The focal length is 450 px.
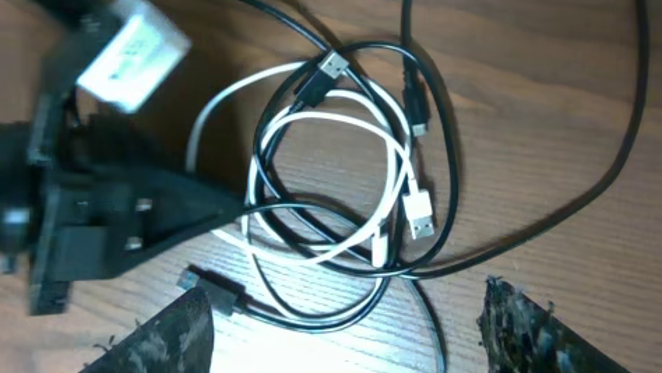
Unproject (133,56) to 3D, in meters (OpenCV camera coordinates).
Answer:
(-0.080, -0.053, 0.183)

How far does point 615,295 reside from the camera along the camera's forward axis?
0.239m

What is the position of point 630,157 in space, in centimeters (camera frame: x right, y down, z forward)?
(15.8, -1.5, 23.4)

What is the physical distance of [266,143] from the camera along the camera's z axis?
0.874 ft

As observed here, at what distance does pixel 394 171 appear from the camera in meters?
0.252

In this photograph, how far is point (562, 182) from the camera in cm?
24.1

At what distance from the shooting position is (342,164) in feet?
0.862

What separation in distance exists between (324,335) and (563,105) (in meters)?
0.186

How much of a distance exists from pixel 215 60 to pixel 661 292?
27.9cm

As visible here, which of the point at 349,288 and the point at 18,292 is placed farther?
the point at 18,292

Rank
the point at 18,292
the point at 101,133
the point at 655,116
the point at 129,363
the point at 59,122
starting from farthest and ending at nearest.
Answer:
1. the point at 18,292
2. the point at 655,116
3. the point at 101,133
4. the point at 59,122
5. the point at 129,363

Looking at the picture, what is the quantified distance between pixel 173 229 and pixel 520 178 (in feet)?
0.612

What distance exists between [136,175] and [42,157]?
3.8 centimetres

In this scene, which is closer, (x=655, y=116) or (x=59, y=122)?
(x=59, y=122)

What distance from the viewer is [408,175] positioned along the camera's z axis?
0.822ft

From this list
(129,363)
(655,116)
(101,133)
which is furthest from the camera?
(655,116)

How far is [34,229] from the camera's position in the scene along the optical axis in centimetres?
19.0

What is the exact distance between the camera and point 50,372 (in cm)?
30.7

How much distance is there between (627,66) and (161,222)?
0.837ft

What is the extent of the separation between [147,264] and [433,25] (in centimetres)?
22.6

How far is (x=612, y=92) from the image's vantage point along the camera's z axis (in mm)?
234

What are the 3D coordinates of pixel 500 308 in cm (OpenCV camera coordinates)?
(3.6, 2.6, 9.5)

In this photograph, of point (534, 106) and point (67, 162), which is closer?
point (67, 162)
